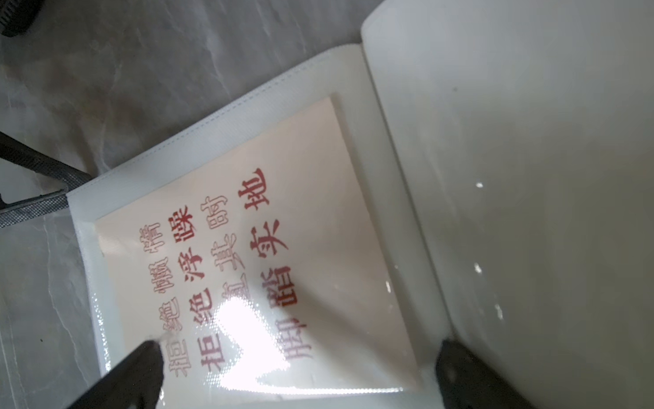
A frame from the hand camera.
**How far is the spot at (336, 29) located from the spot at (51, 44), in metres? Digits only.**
0.171

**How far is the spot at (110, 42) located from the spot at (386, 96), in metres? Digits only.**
0.137

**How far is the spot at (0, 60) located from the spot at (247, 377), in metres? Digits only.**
0.242

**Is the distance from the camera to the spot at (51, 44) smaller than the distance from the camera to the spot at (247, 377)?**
Nope

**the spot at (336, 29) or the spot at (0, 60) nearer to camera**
spot at (336, 29)

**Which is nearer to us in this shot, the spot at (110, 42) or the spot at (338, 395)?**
spot at (338, 395)

